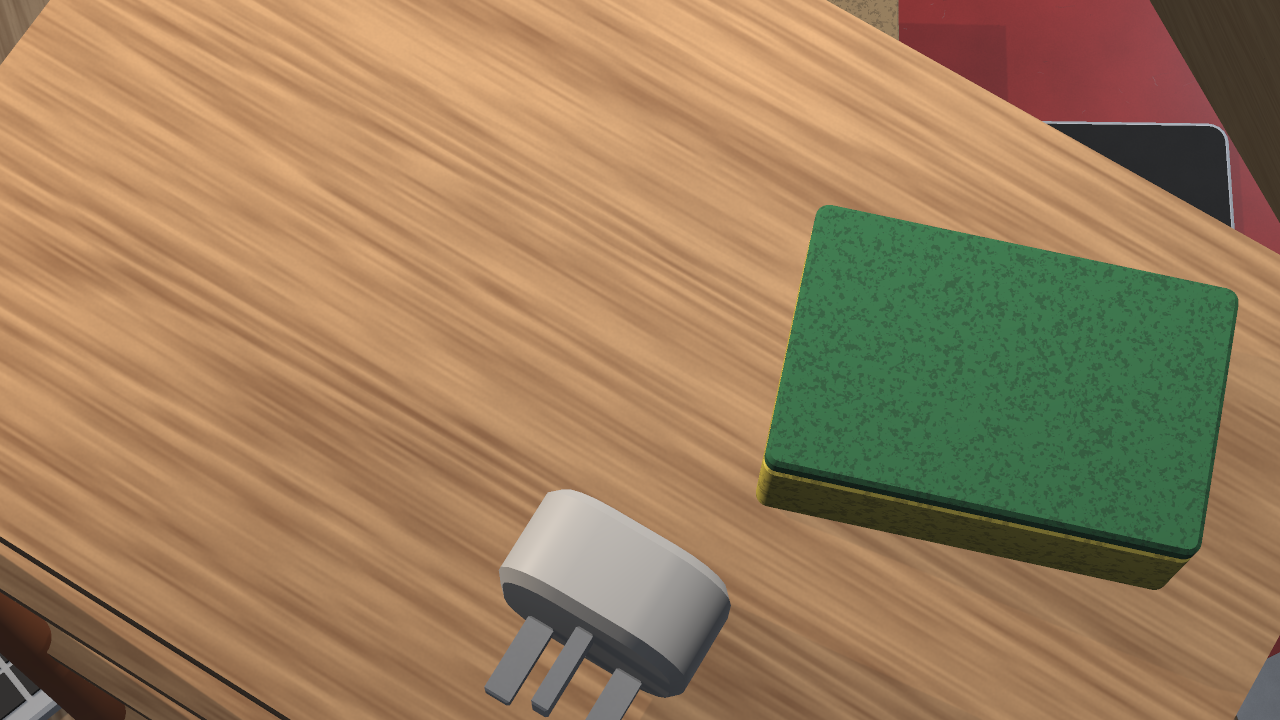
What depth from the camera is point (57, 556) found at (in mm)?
561

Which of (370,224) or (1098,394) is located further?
(370,224)

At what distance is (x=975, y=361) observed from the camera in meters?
0.541

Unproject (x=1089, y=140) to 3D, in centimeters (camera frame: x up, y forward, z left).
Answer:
(10.5, 122.2, -21.6)

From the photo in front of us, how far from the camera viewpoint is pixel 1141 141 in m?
1.222

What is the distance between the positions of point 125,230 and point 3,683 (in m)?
0.589

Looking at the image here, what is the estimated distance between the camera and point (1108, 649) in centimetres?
55.9

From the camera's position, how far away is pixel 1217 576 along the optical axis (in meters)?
0.565

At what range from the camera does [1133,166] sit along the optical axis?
1218mm

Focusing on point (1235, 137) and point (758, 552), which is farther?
point (1235, 137)

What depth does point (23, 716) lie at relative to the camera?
3.682ft

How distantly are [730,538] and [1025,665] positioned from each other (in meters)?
0.070

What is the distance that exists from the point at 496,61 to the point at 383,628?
13.8 centimetres

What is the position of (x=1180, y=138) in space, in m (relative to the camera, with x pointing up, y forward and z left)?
(0.107, 1.223, -0.260)

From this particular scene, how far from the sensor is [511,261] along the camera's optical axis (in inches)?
23.00

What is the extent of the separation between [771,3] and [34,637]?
1.179 feet

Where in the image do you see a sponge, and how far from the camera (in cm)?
[1000,398], 53.9 cm

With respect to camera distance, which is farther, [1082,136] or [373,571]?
[1082,136]
